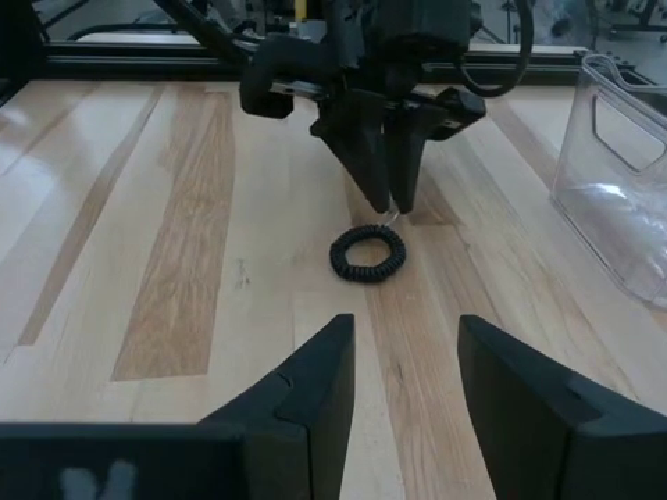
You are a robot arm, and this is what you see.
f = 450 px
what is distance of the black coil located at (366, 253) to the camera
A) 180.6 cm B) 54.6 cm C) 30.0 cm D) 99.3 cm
C)
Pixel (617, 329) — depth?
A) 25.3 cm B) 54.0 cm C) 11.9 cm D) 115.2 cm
A)
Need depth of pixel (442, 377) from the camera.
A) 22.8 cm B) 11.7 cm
A)
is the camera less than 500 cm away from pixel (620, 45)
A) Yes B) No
A)
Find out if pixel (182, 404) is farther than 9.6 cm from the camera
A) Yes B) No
A)
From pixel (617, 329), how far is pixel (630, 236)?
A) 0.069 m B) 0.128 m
A)
